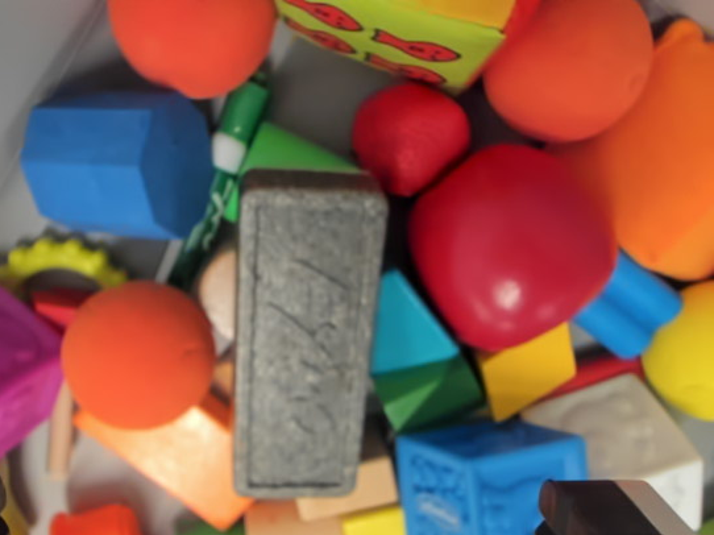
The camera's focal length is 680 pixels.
Horizontally in the image, the long grey foam block at column 311, row 227 is, relative to the blue block at column 115, row 164, to the right.
the on-screen vertical direction for getting the long grey foam block at column 311, row 227 to the yellow ball at column 677, row 359 is down
To reach the long grey foam block at column 311, row 227, the orange ball at column 138, row 356 would have to move horizontally in the image, toward the right.
Moving the yellow ball at column 677, row 359 over to the blue block at column 115, row 164 requires a horizontal shift in the frame to the left.
